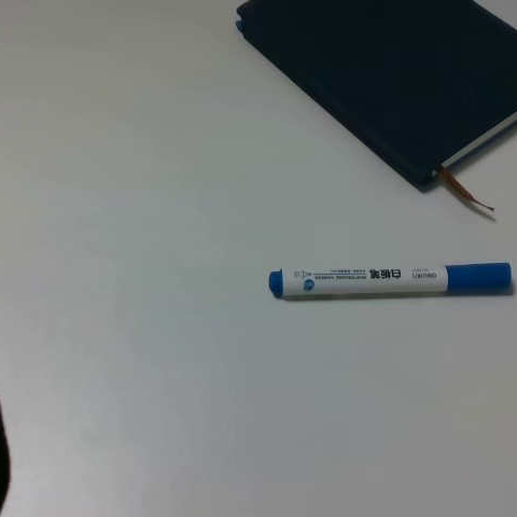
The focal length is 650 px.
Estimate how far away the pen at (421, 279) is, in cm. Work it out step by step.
True size ~ 14.2 cm
Opposite edges: (269, 283), (510, 277)
Apparent size = sqrt((510 - 269)**2 + (283 - 277)**2) = 241 px
Distance = focal length * true size / apparent size = 650 * 14.2 / 241 = 38.3 cm
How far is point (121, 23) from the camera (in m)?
0.531
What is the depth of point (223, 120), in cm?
47.2
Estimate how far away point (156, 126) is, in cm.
46.9
